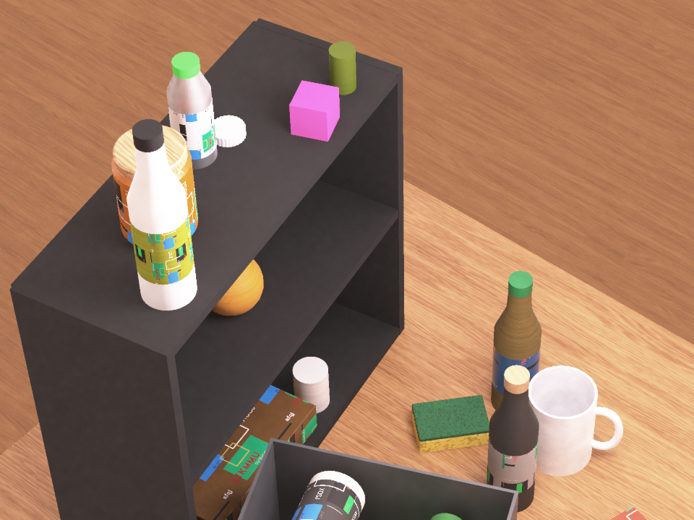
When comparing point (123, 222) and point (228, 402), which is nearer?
point (123, 222)

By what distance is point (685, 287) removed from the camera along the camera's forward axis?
3718 mm

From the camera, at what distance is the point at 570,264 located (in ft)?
12.356

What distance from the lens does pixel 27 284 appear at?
2086mm

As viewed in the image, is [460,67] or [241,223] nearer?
[241,223]

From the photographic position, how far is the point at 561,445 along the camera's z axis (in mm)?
2427

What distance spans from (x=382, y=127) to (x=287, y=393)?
37.4cm

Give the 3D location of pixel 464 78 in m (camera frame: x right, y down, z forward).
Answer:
(0.250, -0.387, 4.152)

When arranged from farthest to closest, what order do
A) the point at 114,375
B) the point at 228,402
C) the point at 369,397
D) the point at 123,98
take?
the point at 123,98
the point at 369,397
the point at 228,402
the point at 114,375

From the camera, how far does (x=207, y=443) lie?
7.274 ft

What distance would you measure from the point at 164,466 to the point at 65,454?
0.159 m

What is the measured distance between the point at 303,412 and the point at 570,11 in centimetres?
204.0

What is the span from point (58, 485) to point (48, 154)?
70.37 inches

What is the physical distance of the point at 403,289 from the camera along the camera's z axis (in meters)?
2.591

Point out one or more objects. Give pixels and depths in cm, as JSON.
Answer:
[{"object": "bottle", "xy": [515, 334], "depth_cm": 243.1}]

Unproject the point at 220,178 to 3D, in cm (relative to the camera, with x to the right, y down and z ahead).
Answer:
(-14.3, -9.1, 219.2)

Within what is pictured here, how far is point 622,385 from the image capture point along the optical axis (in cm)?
257.2

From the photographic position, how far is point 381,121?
7.798ft
